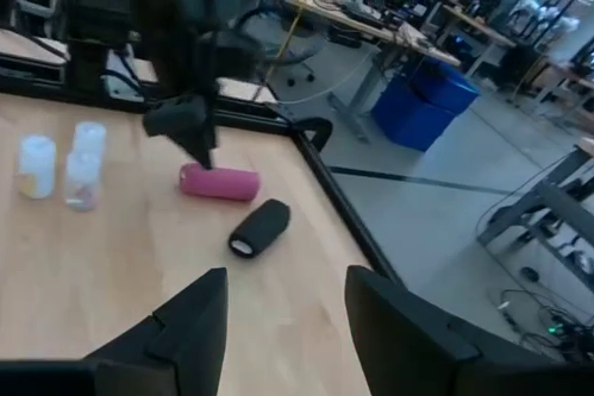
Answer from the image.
* **left or right the pink roll at (224,183):** left
* **fingertip plane to the pink roll at (224,183) (cm):** 39.5
* **distance, fingertips to the black roll at (263,225) (cm):** 36.3
